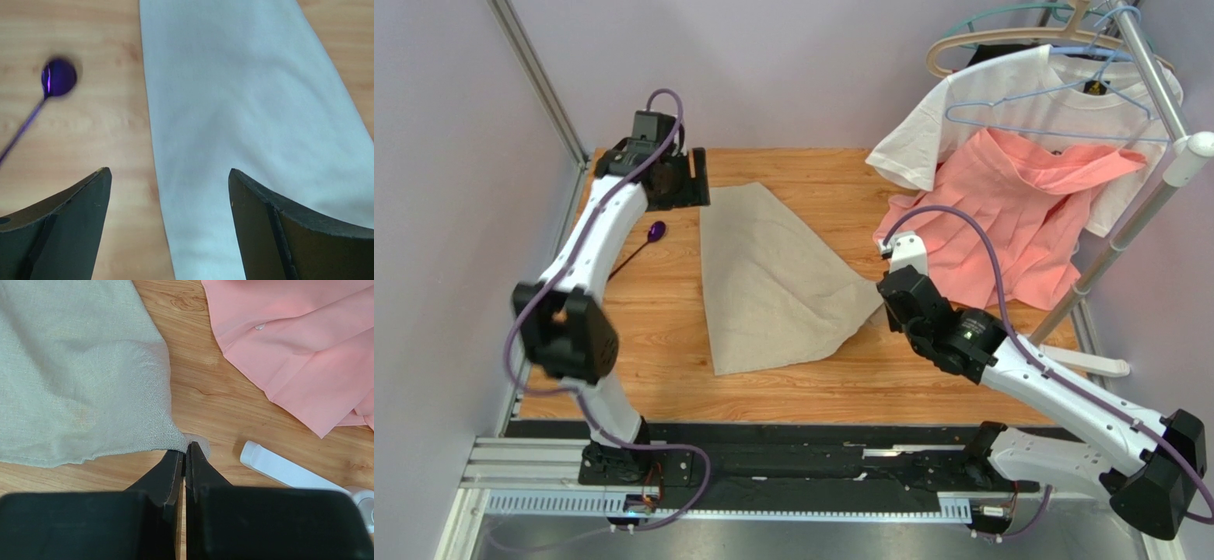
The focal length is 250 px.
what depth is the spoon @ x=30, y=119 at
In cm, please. 29.9 centimetres or so.
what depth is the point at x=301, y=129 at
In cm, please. 36.1 centimetres or so.
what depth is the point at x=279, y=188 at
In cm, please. 37.5 centimetres or so.
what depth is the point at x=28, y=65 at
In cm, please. 28.7 centimetres or so.
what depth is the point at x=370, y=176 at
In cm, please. 39.9 centimetres or so.
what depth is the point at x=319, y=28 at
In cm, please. 33.8 centimetres or so.
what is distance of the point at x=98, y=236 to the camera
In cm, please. Approximately 12.4 centimetres.
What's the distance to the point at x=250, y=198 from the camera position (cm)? Its depth is about 11.2 centimetres.
